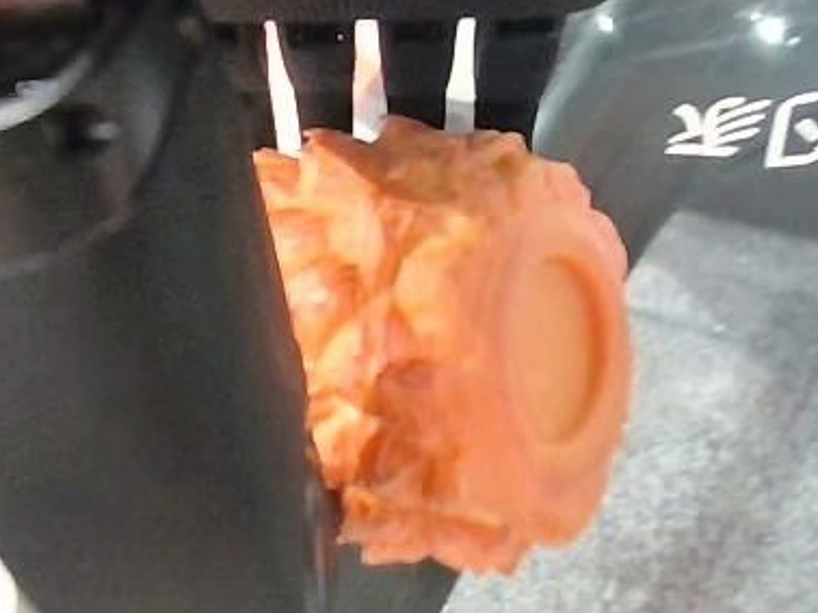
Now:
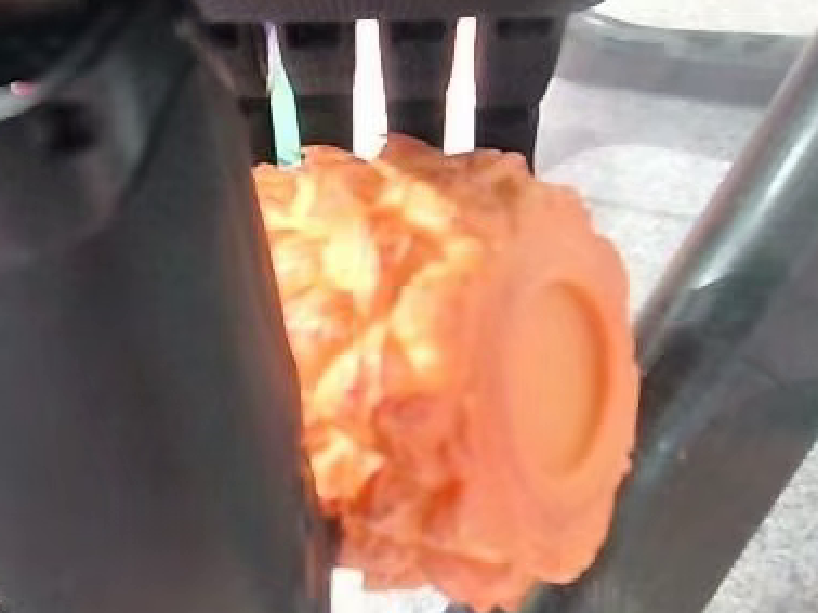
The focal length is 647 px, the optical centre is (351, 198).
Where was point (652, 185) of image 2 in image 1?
hidden
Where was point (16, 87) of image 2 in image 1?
on the gripper
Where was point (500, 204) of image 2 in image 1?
moved
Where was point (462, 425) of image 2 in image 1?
moved
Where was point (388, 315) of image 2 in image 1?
moved
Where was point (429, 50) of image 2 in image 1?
on the gripper
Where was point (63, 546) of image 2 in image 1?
on the gripper
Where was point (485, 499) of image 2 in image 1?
moved
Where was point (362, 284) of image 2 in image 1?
moved
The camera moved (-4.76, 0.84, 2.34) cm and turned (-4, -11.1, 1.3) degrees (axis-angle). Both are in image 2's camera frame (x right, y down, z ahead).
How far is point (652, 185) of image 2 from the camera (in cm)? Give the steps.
In image 1: hidden, so can't triangulate
Estimated depth ~ 58.6 cm
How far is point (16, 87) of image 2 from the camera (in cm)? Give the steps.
In image 1: it moves with the camera, so can't triangulate
Estimated depth ~ 4.1 cm
